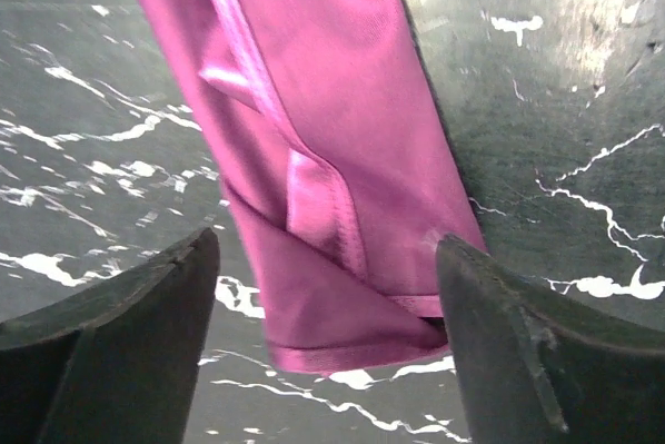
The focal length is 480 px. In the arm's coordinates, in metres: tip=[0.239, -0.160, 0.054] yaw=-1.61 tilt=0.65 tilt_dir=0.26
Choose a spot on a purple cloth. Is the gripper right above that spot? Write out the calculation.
Purple cloth: at (284, 32)
Where the gripper would land: (344, 208)
Error right in the picture ≈ -0.019 m
Error up in the picture ≈ 0.062 m
Picture right, in the arm's axes = (cos(yaw), sin(yaw)) = (cos(-1.61), sin(-1.61)) = (-0.039, -0.999)
Picture up, in the arm's axes = (-sin(yaw), cos(yaw)) = (0.999, -0.039)
Move = error right × picture right + error up × picture up = -0.019 × (-0.039, -0.999) + 0.062 × (0.999, -0.039) = (0.063, 0.017) m
Target = tip + move = (0.239, -0.160) + (0.063, 0.017) = (0.302, -0.143) m
Distance to move = √(0.063² + 0.017²) = 0.065 m
Lined up (within 0.02 m)? 0.065 ≥ 0.02, so no
